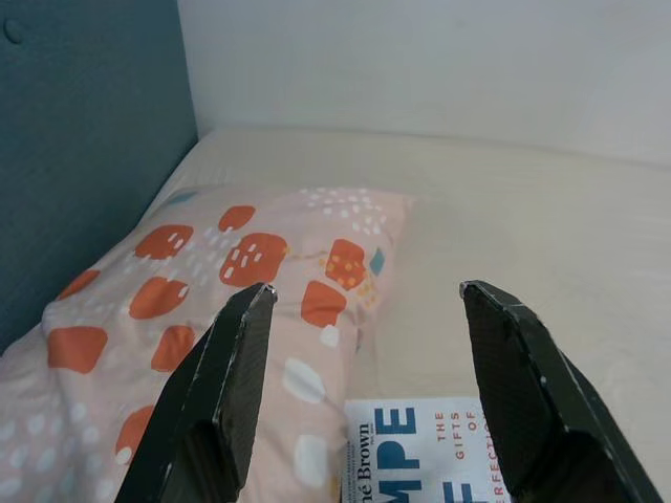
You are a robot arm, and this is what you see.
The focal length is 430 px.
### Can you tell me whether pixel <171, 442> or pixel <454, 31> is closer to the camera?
pixel <171, 442>

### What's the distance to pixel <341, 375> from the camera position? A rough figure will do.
roughly 43 cm

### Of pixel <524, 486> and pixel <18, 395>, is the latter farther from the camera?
yes

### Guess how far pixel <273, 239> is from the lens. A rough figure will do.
roughly 51 cm

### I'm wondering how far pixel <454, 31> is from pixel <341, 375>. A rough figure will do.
roughly 73 cm

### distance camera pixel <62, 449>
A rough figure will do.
roughly 32 cm

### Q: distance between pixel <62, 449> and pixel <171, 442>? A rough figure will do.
roughly 34 cm

